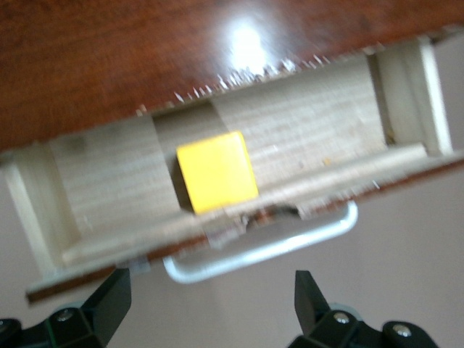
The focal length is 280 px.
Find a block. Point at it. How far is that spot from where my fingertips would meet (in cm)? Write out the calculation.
Where the fingertips would meet: at (215, 277), depth ≈ 16.4 cm
Block: at (216, 172), depth ≈ 20.7 cm
Ahead = object depth − fingertip depth = 20.7 − 16.4 = 4.3 cm
Right of the fingertips ≈ -0.2 cm
Down from the fingertips ≈ -6.2 cm
Straight-line distance = √(ahead² + right² + down²) = √(4.3² + (-0.2)² + (-6.2)²) = 7.5 cm
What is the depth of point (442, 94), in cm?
40.9
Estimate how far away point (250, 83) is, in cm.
16.5
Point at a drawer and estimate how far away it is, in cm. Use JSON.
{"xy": [109, 181], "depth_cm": 24.1}
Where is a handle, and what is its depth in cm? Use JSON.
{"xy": [268, 243], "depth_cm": 24.0}
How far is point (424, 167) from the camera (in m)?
0.21
